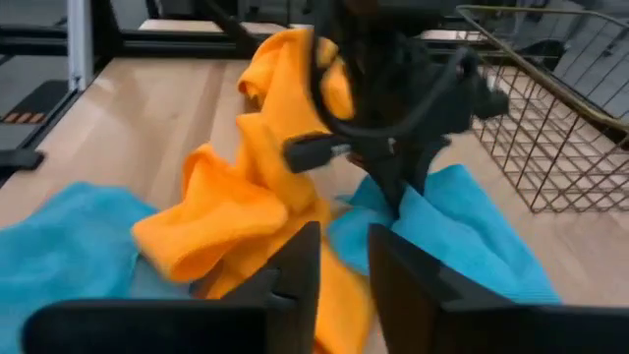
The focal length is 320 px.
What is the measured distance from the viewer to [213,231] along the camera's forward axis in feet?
0.675

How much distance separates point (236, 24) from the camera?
507mm

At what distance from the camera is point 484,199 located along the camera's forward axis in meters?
0.283

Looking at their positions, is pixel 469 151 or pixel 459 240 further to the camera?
pixel 469 151

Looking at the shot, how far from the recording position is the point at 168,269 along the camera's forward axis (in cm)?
18.8

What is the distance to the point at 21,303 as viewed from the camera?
0.197 meters

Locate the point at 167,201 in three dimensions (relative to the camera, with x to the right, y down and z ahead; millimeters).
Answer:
(-142, 21, 302)

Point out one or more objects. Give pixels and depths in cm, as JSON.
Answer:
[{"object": "towel", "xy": [472, 241], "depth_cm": 24.4}]

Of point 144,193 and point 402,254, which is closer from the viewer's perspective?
point 402,254

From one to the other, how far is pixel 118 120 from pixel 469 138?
0.442 metres

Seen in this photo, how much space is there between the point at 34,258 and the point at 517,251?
1.168 ft

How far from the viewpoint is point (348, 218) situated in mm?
273

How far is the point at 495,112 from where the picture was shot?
244 mm

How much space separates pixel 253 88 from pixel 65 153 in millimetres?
216

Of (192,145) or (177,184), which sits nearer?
(177,184)

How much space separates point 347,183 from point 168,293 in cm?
19.6

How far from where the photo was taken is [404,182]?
0.265m

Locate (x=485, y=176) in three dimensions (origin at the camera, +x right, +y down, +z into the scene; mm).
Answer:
(190, -3, 359)
